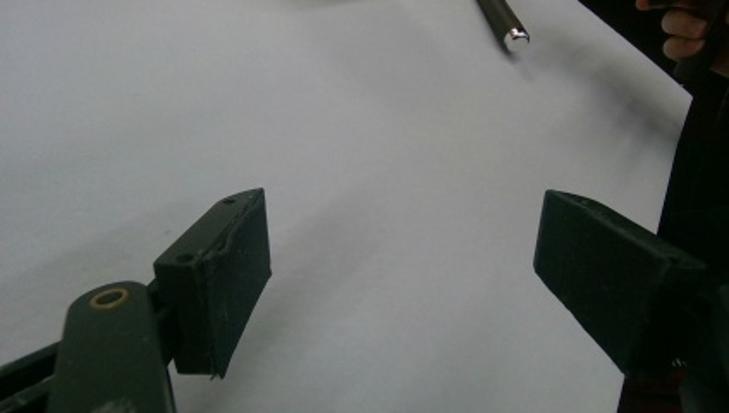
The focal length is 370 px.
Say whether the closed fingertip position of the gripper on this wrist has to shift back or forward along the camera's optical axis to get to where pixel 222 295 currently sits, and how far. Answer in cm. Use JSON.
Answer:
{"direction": "back", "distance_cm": 4.4}

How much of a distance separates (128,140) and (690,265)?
0.580ft

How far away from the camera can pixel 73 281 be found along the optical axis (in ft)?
0.379

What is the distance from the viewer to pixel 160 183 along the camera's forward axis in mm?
143

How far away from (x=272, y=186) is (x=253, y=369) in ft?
0.243

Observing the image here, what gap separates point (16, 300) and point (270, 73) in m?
0.143

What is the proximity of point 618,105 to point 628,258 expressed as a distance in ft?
1.189

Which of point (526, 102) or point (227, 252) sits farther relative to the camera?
point (526, 102)

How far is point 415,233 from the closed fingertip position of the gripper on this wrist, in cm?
7.3

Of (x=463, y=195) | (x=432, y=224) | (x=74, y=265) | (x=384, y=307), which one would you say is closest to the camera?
(x=74, y=265)

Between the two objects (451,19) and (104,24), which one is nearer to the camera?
(104,24)

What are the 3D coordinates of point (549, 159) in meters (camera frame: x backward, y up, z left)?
(-0.266, 0.034, -0.132)

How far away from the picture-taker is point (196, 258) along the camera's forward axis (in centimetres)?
6.1

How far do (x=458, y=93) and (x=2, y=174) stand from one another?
0.796 ft

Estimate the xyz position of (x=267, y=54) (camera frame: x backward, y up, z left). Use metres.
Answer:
(-0.206, 0.084, 0.054)

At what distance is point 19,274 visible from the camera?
0.365 feet

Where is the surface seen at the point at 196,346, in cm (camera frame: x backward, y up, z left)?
(-6.3, -2.4, 2.9)

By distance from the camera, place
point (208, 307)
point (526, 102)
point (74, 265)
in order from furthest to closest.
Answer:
point (526, 102) → point (74, 265) → point (208, 307)

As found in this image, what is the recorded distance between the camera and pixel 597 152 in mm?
300

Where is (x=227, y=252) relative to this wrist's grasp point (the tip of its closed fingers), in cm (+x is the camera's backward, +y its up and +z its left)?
(4.3, -0.6, 3.5)

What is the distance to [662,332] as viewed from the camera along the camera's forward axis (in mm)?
73

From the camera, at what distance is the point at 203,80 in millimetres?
178

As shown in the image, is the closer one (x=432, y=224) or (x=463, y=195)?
(x=432, y=224)

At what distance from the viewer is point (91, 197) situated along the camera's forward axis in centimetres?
13.1

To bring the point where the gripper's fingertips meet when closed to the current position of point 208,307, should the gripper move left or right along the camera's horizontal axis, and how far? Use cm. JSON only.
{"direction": "left", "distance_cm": 3.6}

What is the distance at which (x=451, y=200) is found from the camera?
0.670 ft
